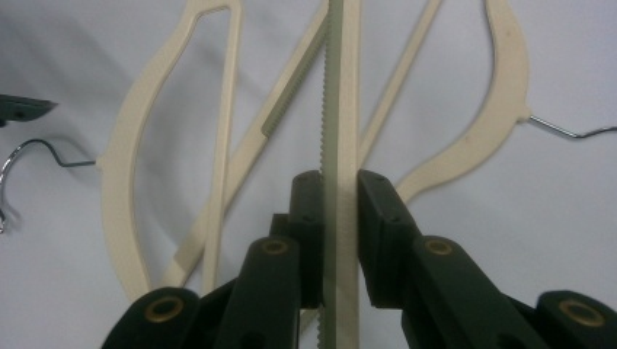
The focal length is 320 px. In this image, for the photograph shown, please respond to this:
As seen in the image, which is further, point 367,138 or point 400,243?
point 367,138

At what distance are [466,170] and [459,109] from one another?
0.115 ft

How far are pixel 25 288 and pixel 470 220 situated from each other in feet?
0.792

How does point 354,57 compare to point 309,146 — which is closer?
point 354,57

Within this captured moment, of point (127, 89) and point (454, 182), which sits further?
point (127, 89)

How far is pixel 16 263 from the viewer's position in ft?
0.568

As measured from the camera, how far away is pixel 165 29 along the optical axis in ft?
0.645

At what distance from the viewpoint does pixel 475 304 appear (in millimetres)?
52

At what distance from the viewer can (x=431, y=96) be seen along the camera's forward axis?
17.9 centimetres

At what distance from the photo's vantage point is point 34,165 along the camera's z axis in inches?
7.24

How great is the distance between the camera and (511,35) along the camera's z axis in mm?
183

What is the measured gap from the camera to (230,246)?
0.169m

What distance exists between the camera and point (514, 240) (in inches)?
6.39

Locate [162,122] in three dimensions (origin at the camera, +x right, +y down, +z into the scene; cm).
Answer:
(-8.5, -3.0, 18.5)

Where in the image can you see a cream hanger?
(342,109)

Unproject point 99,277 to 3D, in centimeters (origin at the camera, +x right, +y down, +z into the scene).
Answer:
(-11.2, 5.6, 17.0)

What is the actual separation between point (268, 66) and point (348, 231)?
13.7 centimetres

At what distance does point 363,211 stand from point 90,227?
0.167m
